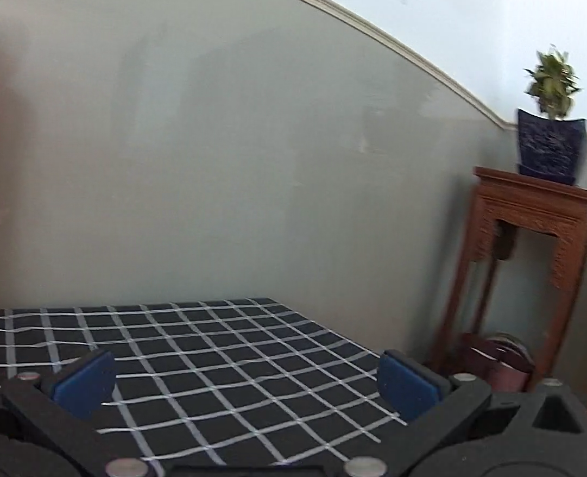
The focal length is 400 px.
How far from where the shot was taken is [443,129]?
37.60 inches

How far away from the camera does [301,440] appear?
0.30m

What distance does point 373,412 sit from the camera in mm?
361

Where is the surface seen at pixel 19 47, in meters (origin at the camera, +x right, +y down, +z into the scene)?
(-0.322, -0.240, 0.366)

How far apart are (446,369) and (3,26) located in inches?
44.05

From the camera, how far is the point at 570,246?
716 mm

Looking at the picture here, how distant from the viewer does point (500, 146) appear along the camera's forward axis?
3.958 ft

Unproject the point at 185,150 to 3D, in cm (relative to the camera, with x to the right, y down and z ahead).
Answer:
(-14.8, -12.5, 54.3)

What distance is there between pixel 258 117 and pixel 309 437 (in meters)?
0.47

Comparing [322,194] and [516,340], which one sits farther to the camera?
[516,340]

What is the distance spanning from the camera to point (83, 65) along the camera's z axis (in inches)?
16.76

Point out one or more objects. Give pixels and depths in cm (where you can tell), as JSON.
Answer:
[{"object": "potted plant", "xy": [550, 116]}, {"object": "wooden stand", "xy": [485, 229], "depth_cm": 88.9}]

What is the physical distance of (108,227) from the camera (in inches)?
19.33

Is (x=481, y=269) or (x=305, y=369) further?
(x=481, y=269)

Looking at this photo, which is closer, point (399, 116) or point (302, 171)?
point (302, 171)

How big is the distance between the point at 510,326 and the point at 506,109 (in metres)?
0.73

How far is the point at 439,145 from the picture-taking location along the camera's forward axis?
0.95 metres

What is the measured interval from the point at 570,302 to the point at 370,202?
0.50 meters
